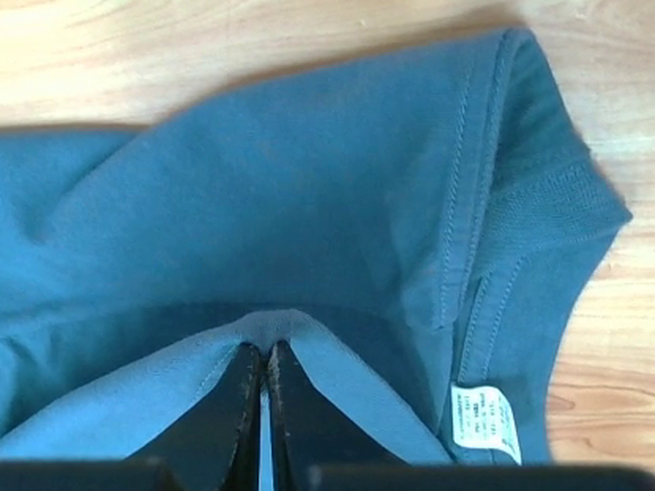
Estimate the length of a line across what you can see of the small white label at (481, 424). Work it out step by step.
True size ≈ 2.1 cm
Edge pixels: (453, 426), (513, 423)
Size in pixels = sqrt((513 - 453)^2 + (426 - 423)^2) = 60 px
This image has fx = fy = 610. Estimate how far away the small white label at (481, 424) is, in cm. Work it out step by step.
Depth = focal length * true size / size in pixels = 610 * 2.1 / 60 = 21.4 cm
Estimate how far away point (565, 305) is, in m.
0.202
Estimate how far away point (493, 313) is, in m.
0.207
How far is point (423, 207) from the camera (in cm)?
17.7
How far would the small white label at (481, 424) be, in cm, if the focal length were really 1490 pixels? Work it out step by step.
Depth = focal length * true size / size in pixels = 1490 * 2.1 / 60 = 52.1 cm
